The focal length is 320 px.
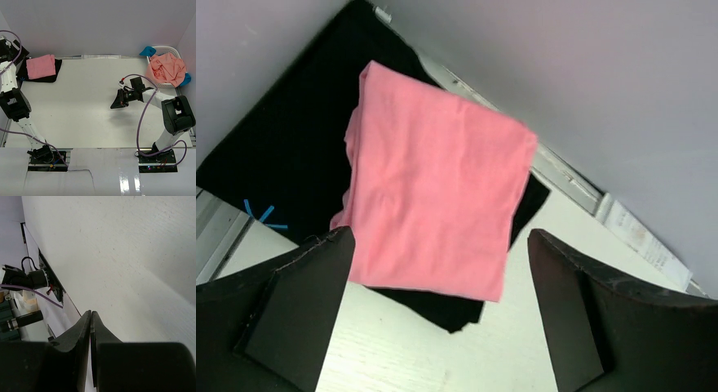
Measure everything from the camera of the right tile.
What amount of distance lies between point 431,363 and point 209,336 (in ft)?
1.113

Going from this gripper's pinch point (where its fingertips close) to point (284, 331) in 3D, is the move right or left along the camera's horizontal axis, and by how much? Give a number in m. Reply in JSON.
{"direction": "left", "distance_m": 0.043}

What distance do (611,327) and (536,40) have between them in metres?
0.284

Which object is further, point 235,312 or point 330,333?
point 330,333

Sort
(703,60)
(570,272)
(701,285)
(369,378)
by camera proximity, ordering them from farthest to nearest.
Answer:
(701,285)
(369,378)
(703,60)
(570,272)

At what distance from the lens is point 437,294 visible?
1.123ft

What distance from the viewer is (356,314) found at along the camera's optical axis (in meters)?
0.324

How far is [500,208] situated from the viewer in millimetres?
340

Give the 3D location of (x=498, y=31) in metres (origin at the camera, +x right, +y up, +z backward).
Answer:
(0.046, 0.159, -0.301)

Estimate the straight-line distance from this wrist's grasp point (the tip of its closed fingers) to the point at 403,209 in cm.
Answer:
13.7

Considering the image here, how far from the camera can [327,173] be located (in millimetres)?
290

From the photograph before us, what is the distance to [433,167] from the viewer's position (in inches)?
11.70

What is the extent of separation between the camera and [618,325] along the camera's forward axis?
0.069 m

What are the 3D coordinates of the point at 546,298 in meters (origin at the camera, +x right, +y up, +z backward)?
(0.036, -0.037, -0.120)

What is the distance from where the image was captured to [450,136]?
30.5 cm

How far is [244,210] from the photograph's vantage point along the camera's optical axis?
0.257 meters

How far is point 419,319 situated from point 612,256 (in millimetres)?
341

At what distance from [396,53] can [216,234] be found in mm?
237

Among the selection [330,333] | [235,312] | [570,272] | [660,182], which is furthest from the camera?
[660,182]

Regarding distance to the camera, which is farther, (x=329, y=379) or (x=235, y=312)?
(x=329, y=379)

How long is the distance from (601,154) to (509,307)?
0.235m

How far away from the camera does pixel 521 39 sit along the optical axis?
0.298 metres

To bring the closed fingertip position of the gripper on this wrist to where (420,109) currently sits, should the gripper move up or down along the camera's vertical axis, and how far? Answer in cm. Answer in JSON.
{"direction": "up", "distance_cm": 9.7}

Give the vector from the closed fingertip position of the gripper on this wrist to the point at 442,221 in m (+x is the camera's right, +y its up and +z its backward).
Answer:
(-0.003, -0.005, -0.154)

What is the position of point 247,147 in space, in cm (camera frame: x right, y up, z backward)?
(-16.4, 4.2, -25.7)

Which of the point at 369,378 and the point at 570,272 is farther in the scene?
the point at 369,378

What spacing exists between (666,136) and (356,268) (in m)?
0.336
